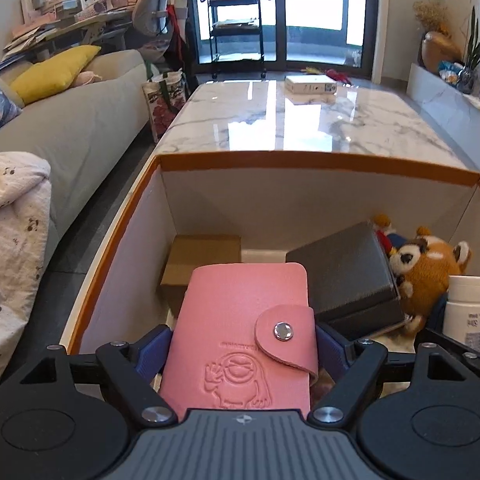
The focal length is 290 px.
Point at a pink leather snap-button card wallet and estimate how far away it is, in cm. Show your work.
Pixel: (243, 334)
Opposite edges: (170, 342), (315, 337)
Apparent size = √((315 − 170)² + (342 − 337)²) = 145 px
Physical size ≈ 6.7 cm
Depth = focal length × physical size / apparent size = 290 × 6.7 / 145 = 13.4 cm
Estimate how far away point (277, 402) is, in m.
0.11
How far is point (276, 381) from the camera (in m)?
0.11
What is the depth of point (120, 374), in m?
0.08
